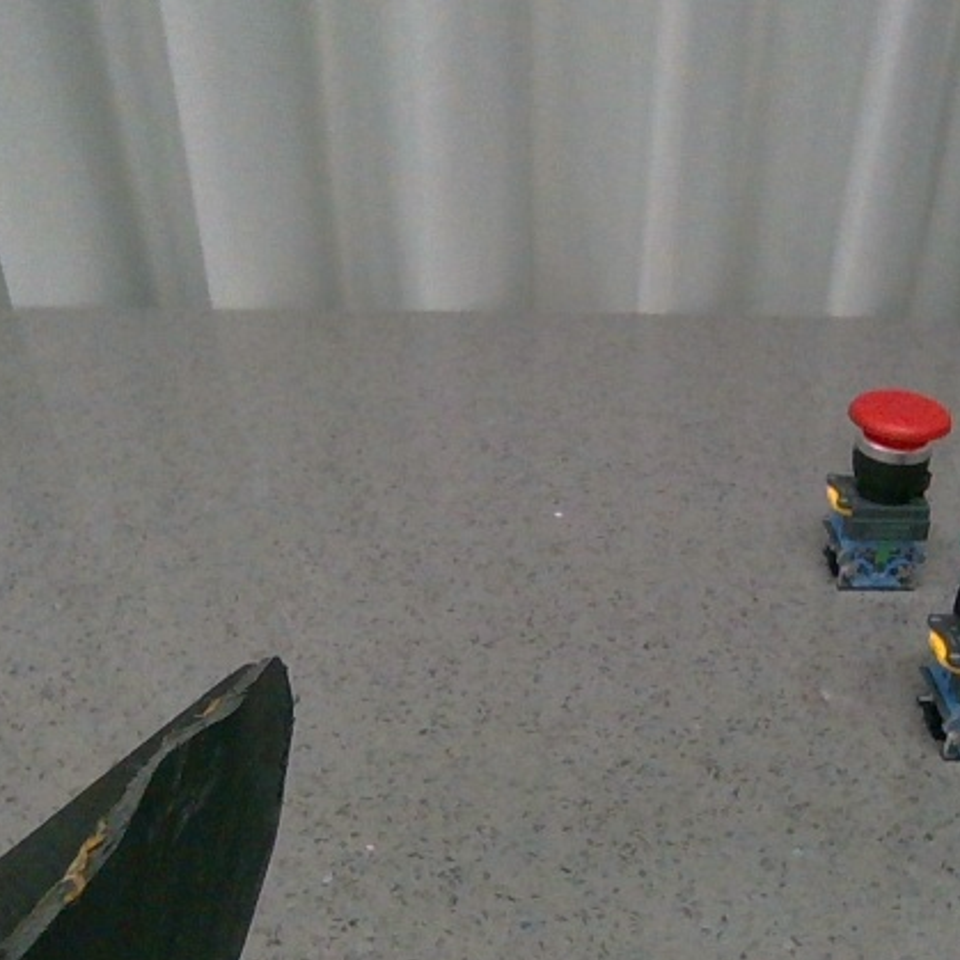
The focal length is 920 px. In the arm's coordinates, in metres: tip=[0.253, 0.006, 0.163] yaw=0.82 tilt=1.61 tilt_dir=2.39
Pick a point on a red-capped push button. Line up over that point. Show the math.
Red-capped push button: pixel (899, 418)
Where the gripper would land: below the image
Offset right in the image ≈ 0.117 m
Offset up in the image ≈ 0.231 m
Image right, in the arm's axes = (cos(yaw), sin(yaw)) = (cos(0.82), sin(0.82)) = (0.682, 0.731)
Image up, in the arm's axes = (-sin(yaw), cos(yaw)) = (-0.731, 0.682)
Move = offset right · image right + offset up · image up = 0.117 · (0.682, 0.731) + 0.231 · (-0.731, 0.682) = (-0.089, 0.243) m
Target = tip + move = (0.253, 0.006) + (-0.089, 0.243) = (0.164, 0.249) m
Length of the move = √((-0.089)² + 0.243²) = 0.259 m
Lined up to begin with (within 0.02 m)? 0.259 ≥ 0.02, so no
